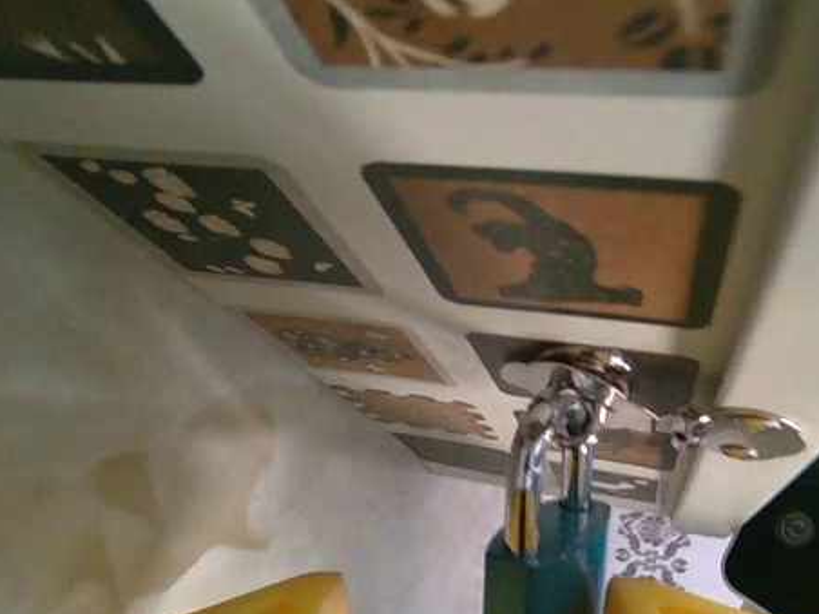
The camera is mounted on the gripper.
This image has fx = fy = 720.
To switch this shot from landscape to portrait, suppose you rotate it a quarter turn to the right, clockwise. Would the small blue padlock at (546, 609) then sit below or above the metal hasp at (736, 433)? above
Putting the metal hasp at (736, 433) and the small blue padlock at (546, 609) in a lunchbox without changing their sideways order in the image, on which side does the metal hasp at (736, 433) end up: right or left? right
